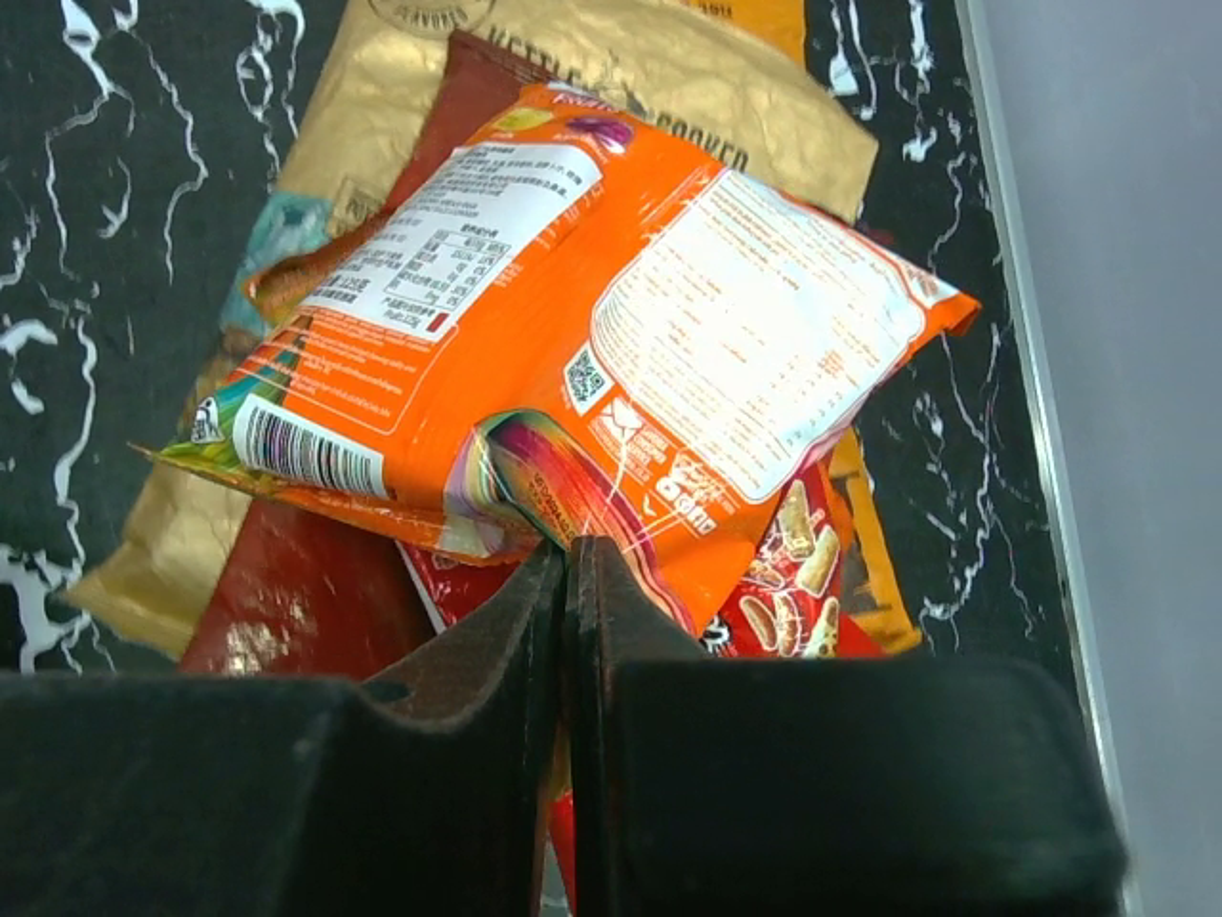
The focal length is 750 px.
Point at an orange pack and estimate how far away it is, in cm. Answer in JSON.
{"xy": [604, 335], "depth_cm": 14.6}
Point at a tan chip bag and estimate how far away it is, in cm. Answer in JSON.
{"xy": [680, 67], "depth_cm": 27.5}
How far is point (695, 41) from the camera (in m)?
0.280
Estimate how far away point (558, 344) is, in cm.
14.3
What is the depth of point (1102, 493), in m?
0.354
